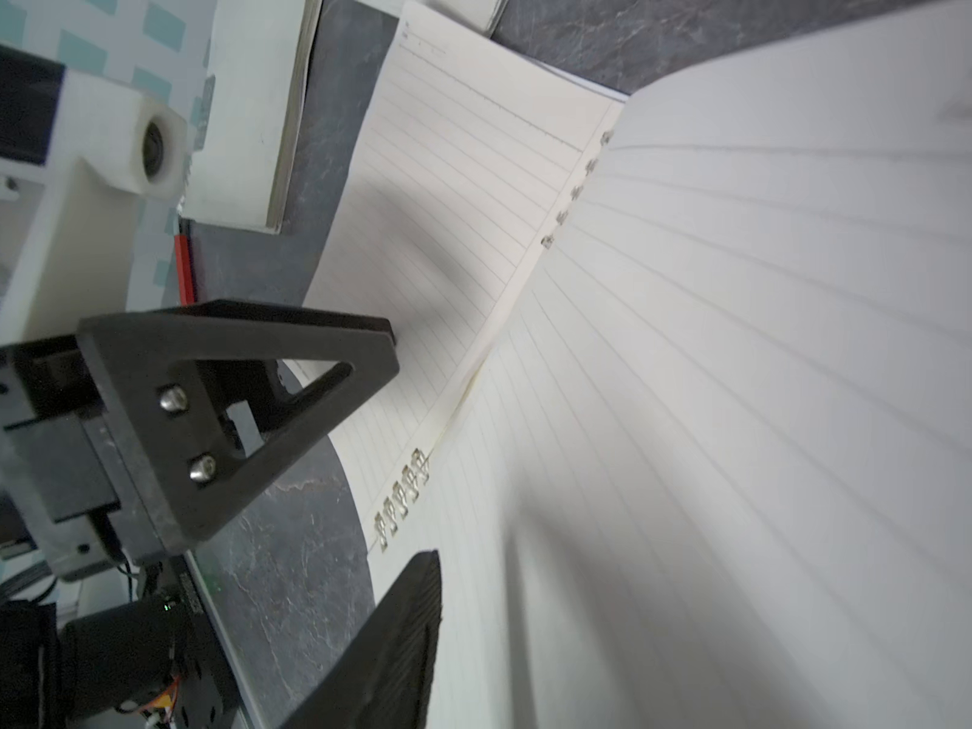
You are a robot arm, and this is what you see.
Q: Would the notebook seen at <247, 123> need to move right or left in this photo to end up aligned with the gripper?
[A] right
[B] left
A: [A] right
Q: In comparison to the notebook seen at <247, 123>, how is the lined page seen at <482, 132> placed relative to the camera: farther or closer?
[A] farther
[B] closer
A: [B] closer
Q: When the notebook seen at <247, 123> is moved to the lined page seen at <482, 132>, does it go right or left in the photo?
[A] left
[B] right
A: [B] right
